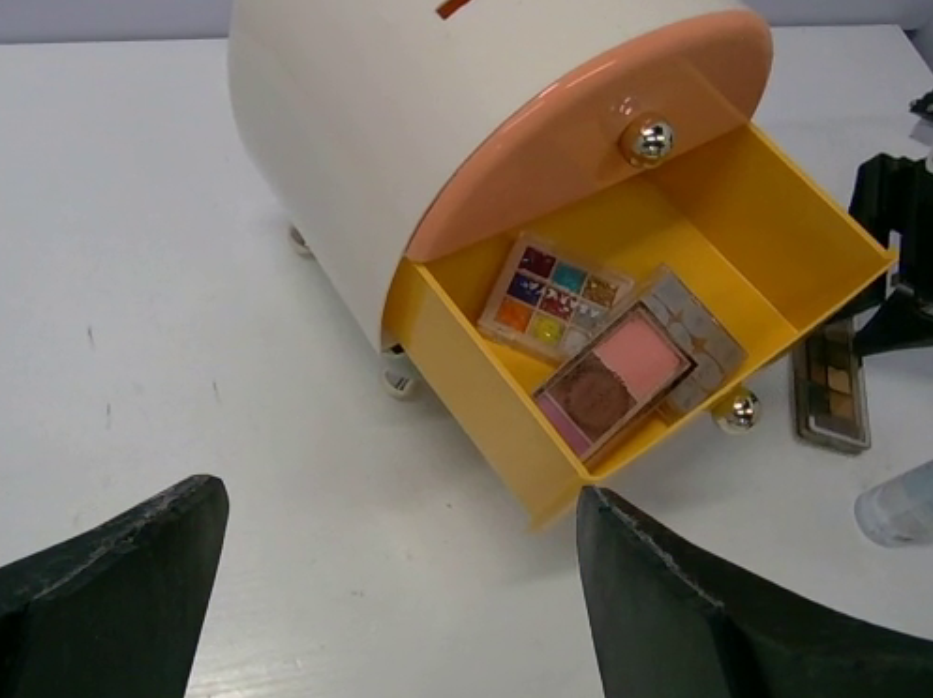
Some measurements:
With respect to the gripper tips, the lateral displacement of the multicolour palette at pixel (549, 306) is 7 cm right.
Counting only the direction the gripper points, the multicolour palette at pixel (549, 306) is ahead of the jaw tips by 21 cm.
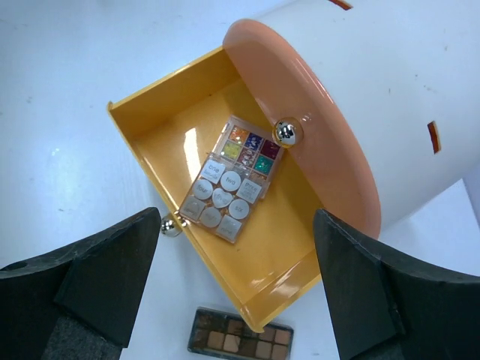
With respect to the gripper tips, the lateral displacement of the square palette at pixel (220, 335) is 3 cm left.
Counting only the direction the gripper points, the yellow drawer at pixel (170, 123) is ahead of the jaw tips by 17 cm.
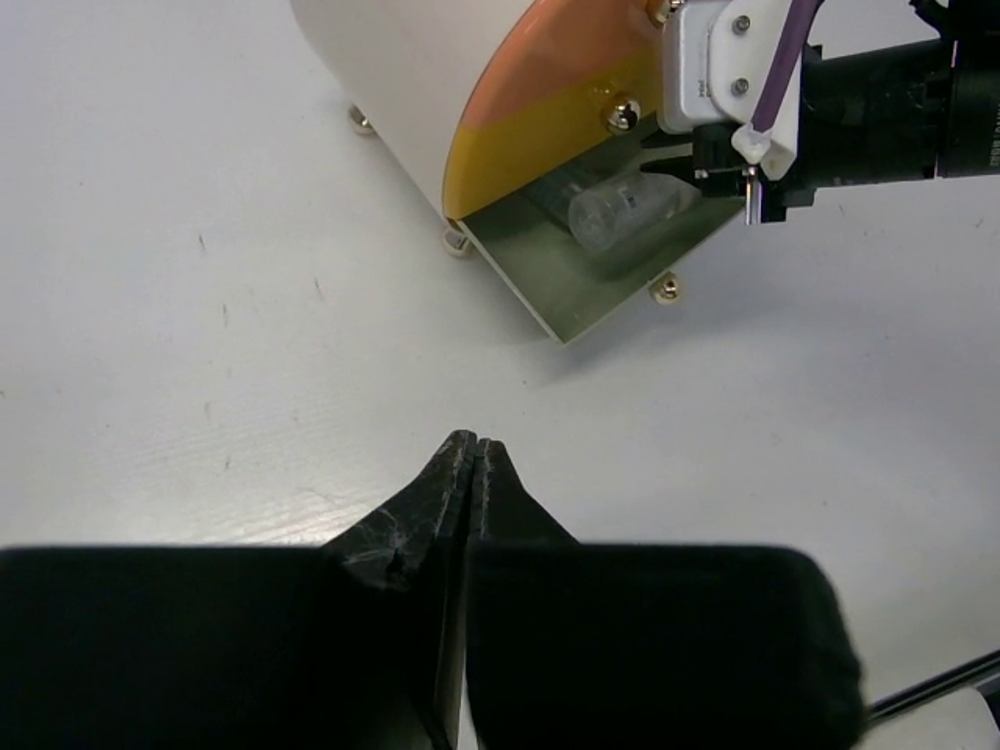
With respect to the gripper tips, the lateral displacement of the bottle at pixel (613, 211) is 7 cm right.
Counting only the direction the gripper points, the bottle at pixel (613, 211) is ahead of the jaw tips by 24 cm.
